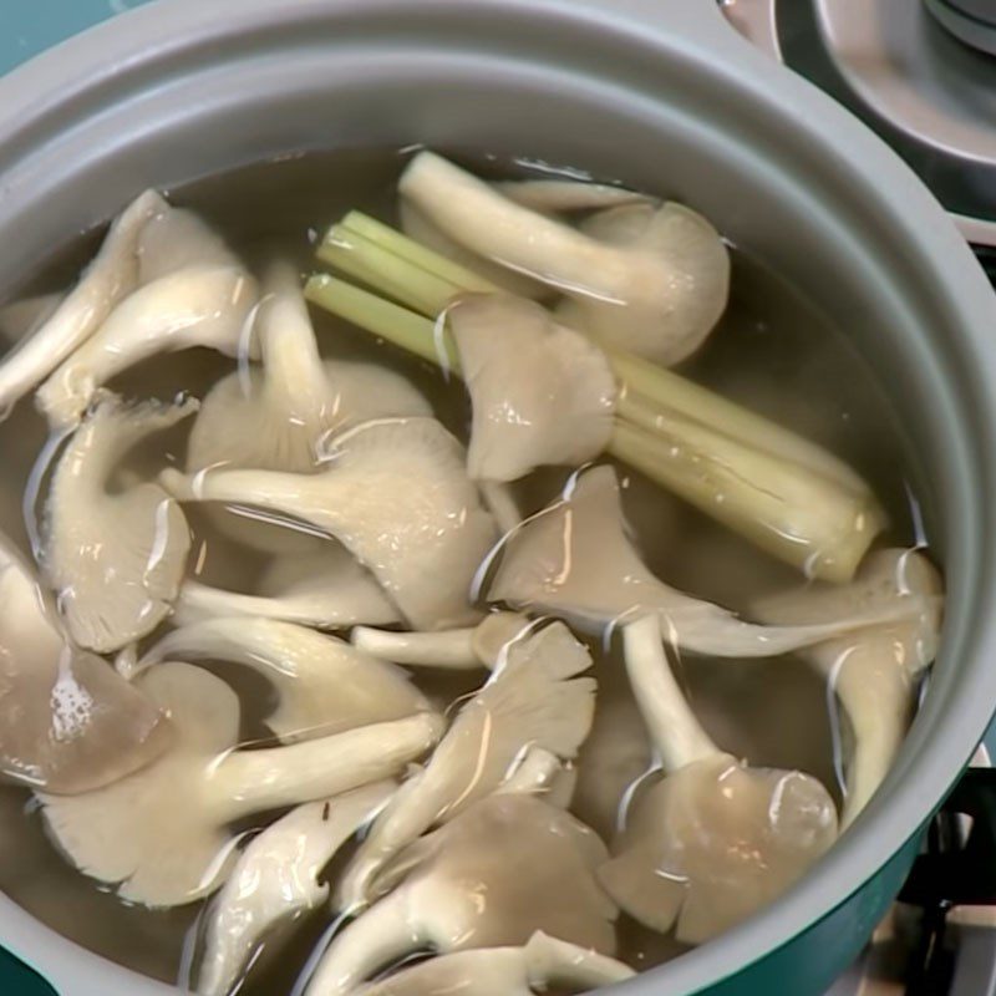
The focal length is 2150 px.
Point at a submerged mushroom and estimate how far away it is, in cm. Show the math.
Pixel: (619, 583)
Edge pixels: (507, 542), (899, 616)
Apparent size = √((899 - 507)² + (616 - 542)²) = 399 px
Physical size ≈ 7.8 cm
Distance = focal length × physical size / apparent size = 2150 × 7.8 / 399 = 42.0 cm
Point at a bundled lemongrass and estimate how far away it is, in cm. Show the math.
Pixel: (644, 421)
Edge pixels: (320, 247), (873, 535)
Apparent size = √((873 - 320)² + (535 - 247)²) = 624 px
Physical size ≈ 12.8 cm
Distance = focal length × physical size / apparent size = 2150 × 12.8 / 624 = 44.1 cm
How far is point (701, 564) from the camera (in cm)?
43.4
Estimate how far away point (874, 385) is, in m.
0.44
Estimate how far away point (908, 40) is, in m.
0.47
